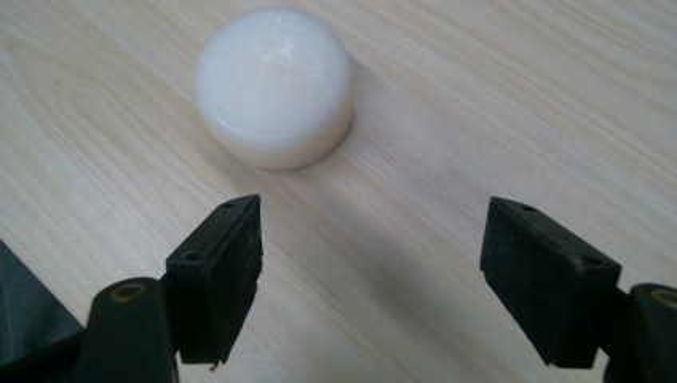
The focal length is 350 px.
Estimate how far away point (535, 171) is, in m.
0.159
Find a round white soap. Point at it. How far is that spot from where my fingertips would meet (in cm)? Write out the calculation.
Where the fingertips would meet: at (365, 211), depth ≈ 11.2 cm
Round white soap: at (273, 75), depth ≈ 13.5 cm
Forward = object depth - fingertip depth = 13.5 - 11.2 = 2.3 cm
Right of the fingertips ≈ -3.4 cm
Down from the fingertips ≈ -5.1 cm
Distance = √(forward² + right² + down²) = √(2.3² + (-3.4)² + (-5.1)²) = 6.5 cm
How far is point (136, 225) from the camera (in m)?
0.161
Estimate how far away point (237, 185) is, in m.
0.163
